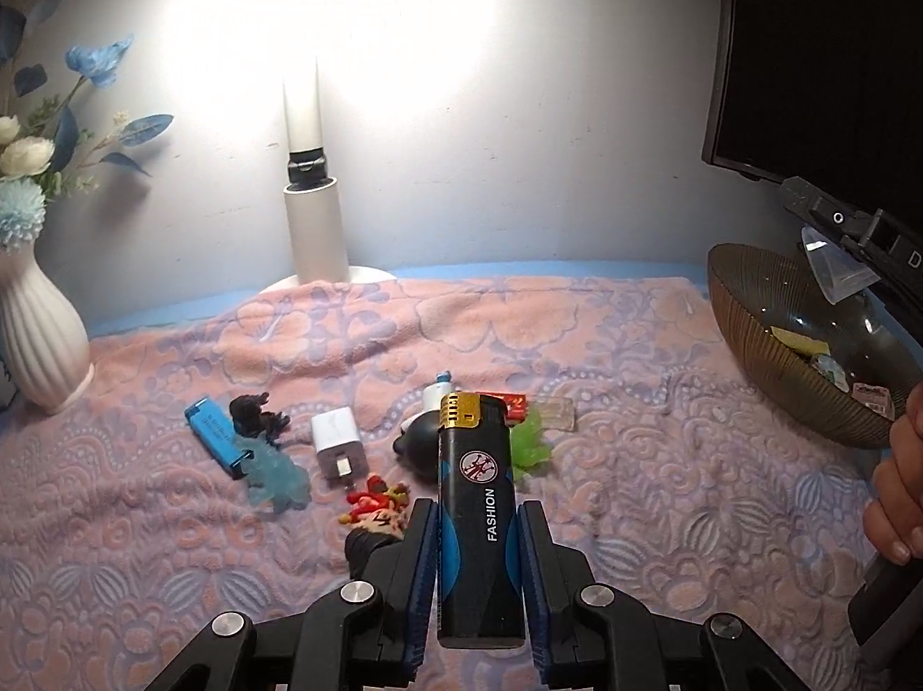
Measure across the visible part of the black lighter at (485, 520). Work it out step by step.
Actual size ≈ 1.9 cm
Endpoints: (440, 520), (511, 520)
Apparent size = 511 - 440 = 71 px
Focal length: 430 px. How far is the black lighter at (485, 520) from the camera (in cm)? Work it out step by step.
Depth = focal length · actual size / apparent size = 430 · 1.9 / 71 = 11.5 cm
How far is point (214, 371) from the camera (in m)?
0.29
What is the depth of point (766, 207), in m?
0.44
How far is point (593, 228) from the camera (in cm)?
45.0
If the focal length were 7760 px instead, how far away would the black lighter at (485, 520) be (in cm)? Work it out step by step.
Depth = focal length · actual size / apparent size = 7760 · 1.9 / 71 = 207.7 cm
